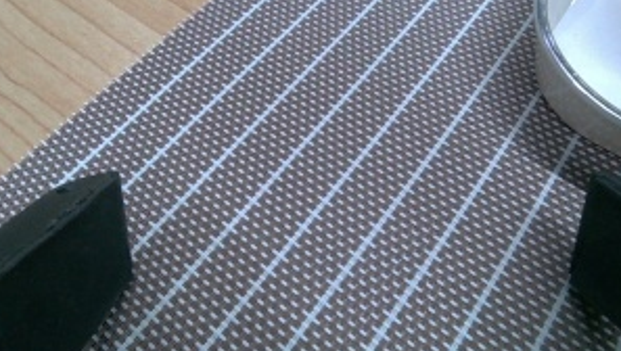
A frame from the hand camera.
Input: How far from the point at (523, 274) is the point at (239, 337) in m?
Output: Approx. 0.059 meters
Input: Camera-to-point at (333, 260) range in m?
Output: Approx. 0.096 meters
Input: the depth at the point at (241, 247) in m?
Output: Approx. 0.097 meters
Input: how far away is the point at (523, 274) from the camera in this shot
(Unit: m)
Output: Approx. 0.095 meters
